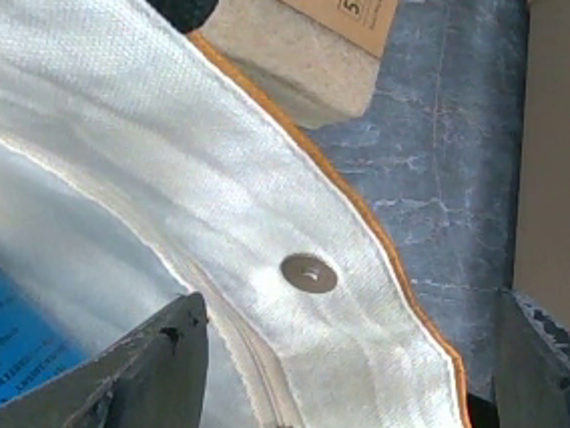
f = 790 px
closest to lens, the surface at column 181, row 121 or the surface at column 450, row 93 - the surface at column 181, row 121
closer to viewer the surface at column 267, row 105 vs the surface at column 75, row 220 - the surface at column 267, row 105
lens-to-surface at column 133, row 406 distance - 0.102 m
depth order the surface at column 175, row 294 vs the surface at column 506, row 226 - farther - the surface at column 506, row 226
